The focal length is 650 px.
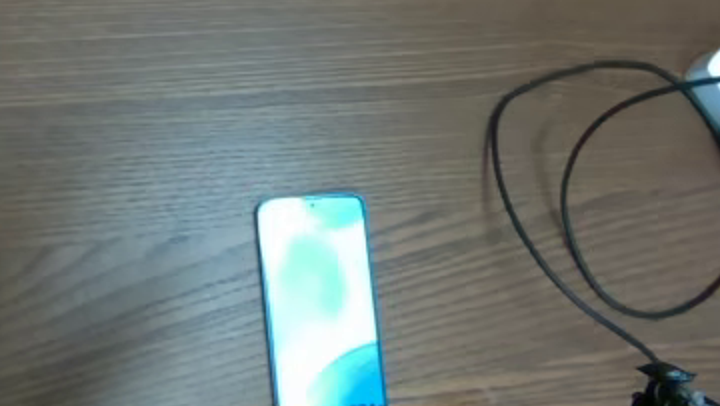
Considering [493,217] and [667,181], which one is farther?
[667,181]

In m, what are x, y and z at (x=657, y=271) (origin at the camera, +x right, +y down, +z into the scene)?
(0.232, 0.053, 0.548)

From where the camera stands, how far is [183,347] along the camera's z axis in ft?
1.33

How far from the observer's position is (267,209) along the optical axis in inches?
16.79

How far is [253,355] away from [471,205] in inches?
7.61

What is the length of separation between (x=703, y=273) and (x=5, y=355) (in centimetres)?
52.6

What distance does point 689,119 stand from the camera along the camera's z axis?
58.0cm

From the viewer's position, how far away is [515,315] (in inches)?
19.52

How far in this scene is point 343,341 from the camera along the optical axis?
1.428ft

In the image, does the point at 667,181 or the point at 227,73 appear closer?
the point at 227,73

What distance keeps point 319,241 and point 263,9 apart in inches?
6.60

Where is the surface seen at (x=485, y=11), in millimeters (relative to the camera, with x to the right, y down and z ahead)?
(95, -150, 519)

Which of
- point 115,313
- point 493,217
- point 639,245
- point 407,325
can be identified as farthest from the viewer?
point 639,245

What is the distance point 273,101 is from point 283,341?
162mm

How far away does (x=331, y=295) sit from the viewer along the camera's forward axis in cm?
43.6

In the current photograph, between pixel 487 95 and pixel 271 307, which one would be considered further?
pixel 487 95

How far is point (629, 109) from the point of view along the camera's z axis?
1.831 feet

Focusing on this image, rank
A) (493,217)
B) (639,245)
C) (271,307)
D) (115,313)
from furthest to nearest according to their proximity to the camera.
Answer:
(639,245) → (493,217) → (271,307) → (115,313)

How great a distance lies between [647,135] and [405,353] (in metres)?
0.28

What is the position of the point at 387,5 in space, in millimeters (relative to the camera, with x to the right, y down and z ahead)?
(19, -147, 487)

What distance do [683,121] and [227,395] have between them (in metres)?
0.43

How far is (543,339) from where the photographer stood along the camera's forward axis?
502mm

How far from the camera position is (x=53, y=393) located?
14.65 inches
